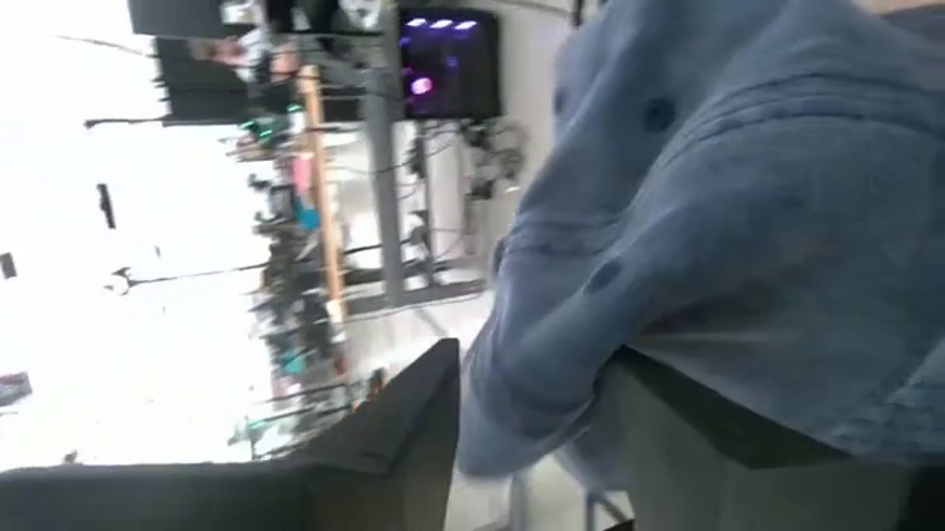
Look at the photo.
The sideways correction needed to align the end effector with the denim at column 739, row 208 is 4.4 centimetres to the right.
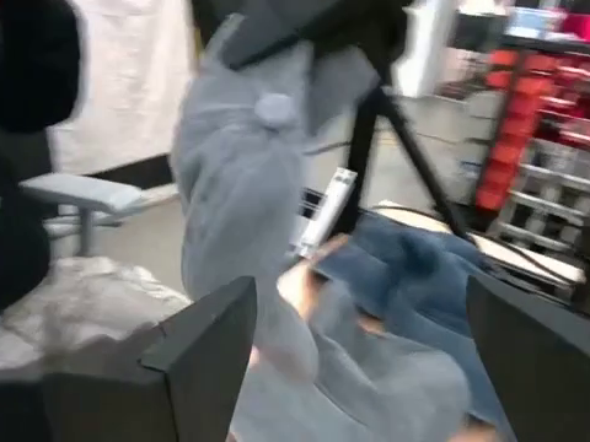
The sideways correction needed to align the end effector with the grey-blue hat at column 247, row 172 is 3.8 centimetres to the left.
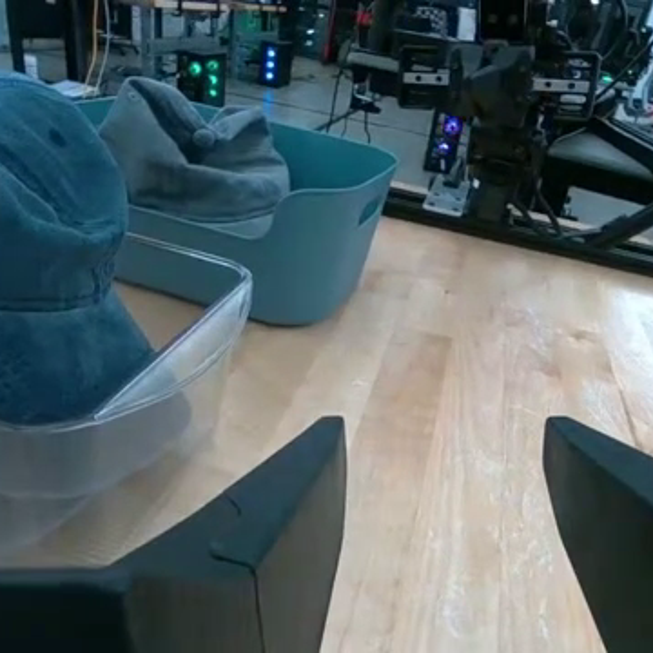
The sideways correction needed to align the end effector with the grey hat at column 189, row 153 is 16.4 centimetres to the left.
